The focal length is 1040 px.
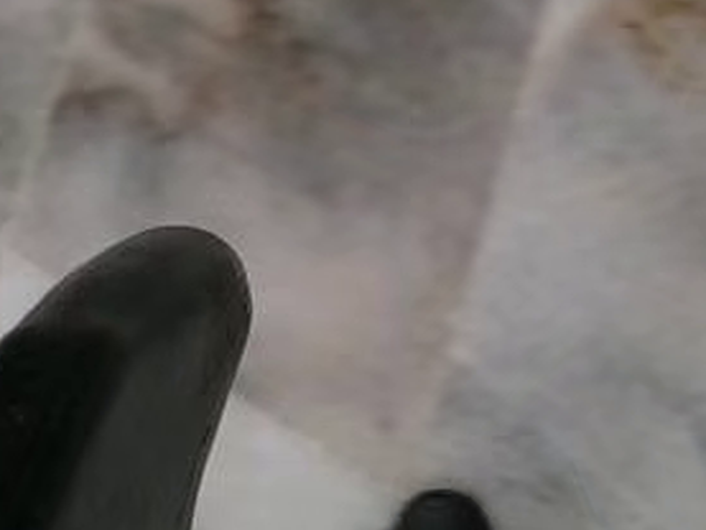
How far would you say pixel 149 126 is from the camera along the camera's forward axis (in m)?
0.712

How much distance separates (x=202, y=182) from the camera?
2.302ft

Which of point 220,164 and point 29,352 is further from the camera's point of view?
point 220,164

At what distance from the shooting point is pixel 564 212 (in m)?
0.661

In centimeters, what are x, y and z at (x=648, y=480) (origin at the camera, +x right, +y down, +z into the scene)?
(18.6, 13.5, 64.0)

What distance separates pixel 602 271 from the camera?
654mm

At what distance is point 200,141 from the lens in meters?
0.704

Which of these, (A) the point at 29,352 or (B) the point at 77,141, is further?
(B) the point at 77,141

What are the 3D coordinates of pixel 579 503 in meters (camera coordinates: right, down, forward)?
(0.144, 0.150, 0.646)

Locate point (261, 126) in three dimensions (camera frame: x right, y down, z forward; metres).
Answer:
(-0.061, -0.093, 0.698)

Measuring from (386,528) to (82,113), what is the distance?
0.348 metres

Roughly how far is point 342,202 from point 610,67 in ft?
0.648

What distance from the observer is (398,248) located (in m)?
0.676

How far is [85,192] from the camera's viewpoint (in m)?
0.715

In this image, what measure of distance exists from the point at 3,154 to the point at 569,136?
39.0cm

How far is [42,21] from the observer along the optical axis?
73.4 centimetres

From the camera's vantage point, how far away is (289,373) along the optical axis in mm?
682

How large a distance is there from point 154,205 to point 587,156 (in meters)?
0.292

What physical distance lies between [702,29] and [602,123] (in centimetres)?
9.0

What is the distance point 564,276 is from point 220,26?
0.289 m
